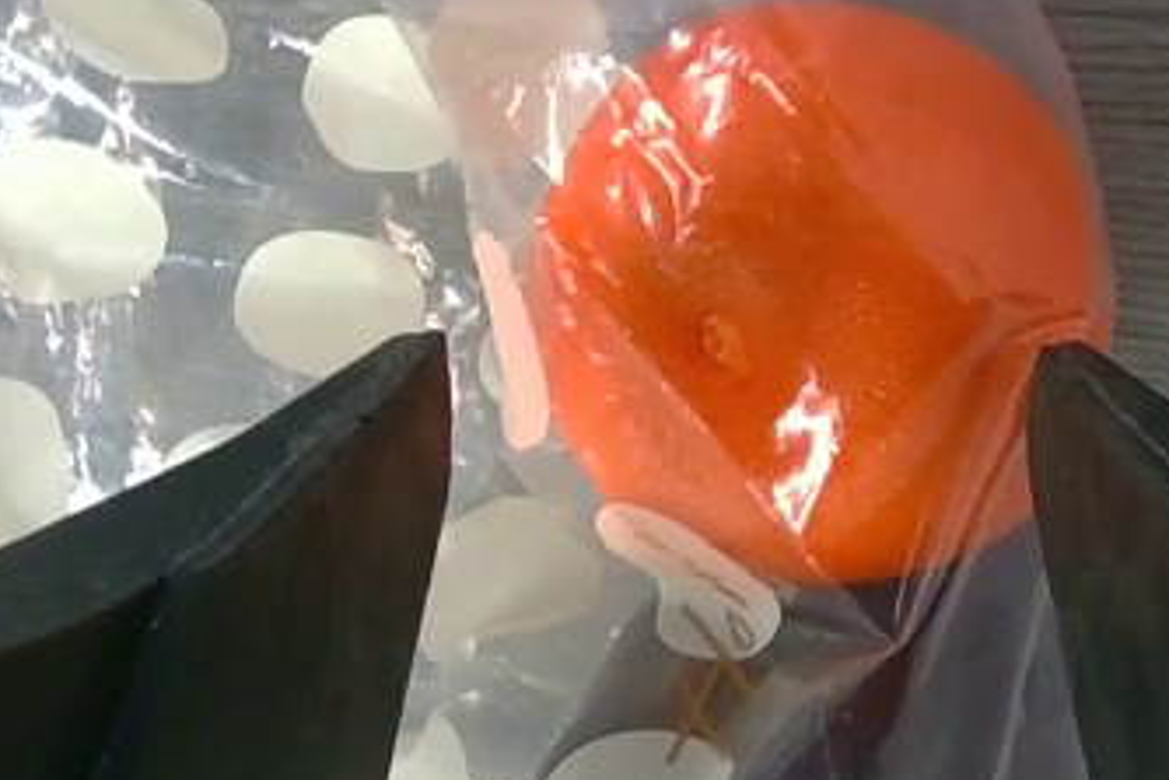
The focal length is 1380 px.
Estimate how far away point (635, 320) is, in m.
0.161
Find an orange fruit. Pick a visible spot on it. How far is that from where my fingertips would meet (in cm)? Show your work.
Where the fingertips would meet: pixel (734, 366), depth ≈ 14.9 cm
Orange fruit: pixel (817, 239), depth ≈ 15.6 cm
Ahead = object depth − fingertip depth = 15.6 − 14.9 = 0.7 cm
Right of the fingertips ≈ 0.9 cm
Down from the fingertips ≈ -1.3 cm
Total distance = √(ahead² + right² + down²) = √(0.7² + 0.9² + (-1.3)²) = 1.7 cm
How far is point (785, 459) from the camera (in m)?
0.158
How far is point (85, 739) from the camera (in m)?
0.069
